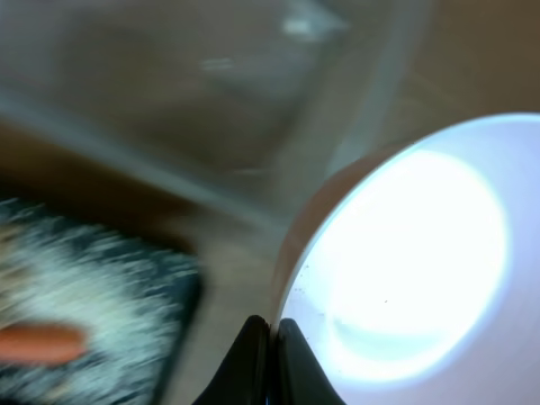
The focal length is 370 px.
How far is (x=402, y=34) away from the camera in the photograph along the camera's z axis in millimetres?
312

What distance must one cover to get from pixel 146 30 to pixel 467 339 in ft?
0.82

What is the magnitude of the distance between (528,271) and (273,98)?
0.19 metres

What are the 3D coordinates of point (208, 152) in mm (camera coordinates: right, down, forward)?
(-44, -36, 261)

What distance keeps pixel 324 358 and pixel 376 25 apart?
26.7 centimetres

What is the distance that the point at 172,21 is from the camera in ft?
0.80

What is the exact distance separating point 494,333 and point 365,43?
0.23 m

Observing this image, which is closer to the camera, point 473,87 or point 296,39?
point 296,39

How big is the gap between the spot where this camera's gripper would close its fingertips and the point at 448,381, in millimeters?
75

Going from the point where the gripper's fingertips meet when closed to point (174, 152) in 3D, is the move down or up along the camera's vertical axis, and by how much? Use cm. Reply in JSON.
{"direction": "up", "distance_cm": 6.9}

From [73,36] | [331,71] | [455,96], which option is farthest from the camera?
[455,96]

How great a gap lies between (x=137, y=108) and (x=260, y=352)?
21.7cm

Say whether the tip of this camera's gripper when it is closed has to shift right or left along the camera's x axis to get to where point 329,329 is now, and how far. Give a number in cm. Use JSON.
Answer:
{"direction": "right", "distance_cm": 2.1}

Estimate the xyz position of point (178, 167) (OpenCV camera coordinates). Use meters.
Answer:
(-0.065, -0.025, 0.259)

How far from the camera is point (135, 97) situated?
24.6 centimetres

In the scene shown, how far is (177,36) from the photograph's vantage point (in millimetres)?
245

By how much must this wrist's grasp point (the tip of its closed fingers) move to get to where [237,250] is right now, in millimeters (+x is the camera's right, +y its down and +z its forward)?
(-24, 2, 181)

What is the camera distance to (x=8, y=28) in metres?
0.23

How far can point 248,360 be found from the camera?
68mm

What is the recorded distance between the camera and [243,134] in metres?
0.26

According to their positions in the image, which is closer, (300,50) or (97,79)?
(97,79)

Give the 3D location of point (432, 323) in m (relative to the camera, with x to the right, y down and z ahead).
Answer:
(0.058, 0.044, 0.130)

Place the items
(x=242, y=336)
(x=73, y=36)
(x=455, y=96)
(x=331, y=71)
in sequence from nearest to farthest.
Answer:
(x=242, y=336) < (x=73, y=36) < (x=331, y=71) < (x=455, y=96)

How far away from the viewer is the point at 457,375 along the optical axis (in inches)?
4.96

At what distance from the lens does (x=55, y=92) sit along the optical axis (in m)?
0.24

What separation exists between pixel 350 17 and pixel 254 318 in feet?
0.82
